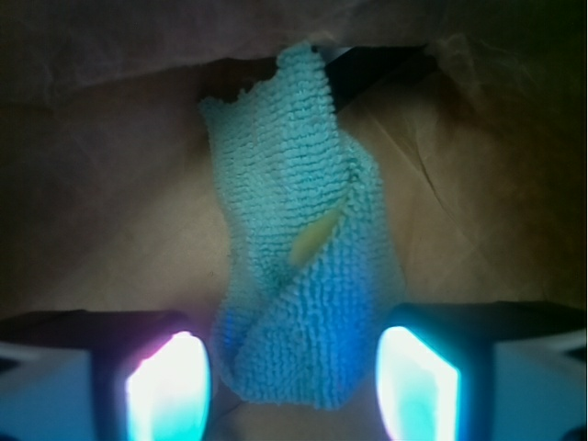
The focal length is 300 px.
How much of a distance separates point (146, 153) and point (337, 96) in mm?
68

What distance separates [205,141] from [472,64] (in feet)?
0.263

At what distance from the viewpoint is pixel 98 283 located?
0.098 metres

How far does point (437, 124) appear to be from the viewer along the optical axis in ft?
0.345

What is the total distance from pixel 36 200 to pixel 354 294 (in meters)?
0.093

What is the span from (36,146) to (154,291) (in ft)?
0.180

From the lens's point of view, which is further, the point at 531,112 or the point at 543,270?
the point at 543,270

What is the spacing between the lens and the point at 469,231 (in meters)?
0.114

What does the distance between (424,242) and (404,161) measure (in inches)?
1.24

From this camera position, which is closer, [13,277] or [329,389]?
[329,389]

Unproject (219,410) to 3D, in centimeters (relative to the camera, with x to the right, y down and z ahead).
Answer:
(-2.1, 6.3, 10.1)

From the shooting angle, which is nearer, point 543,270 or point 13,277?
point 13,277

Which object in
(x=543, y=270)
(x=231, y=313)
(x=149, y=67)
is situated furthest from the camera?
(x=543, y=270)

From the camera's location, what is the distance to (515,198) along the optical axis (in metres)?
0.107

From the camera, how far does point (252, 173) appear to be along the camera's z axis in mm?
80

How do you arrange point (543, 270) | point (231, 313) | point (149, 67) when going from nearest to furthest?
point (149, 67) → point (231, 313) → point (543, 270)

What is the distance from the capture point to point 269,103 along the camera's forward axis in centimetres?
7.2

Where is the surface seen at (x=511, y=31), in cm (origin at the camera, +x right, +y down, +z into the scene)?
(5.0, -4.2, 5.9)

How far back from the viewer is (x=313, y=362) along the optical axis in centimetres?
6.8

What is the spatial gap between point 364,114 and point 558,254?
91 mm

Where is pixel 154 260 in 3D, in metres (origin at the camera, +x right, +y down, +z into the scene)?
(-0.042, 0.012, 0.101)

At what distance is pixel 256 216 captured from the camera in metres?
0.078

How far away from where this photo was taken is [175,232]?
0.336ft
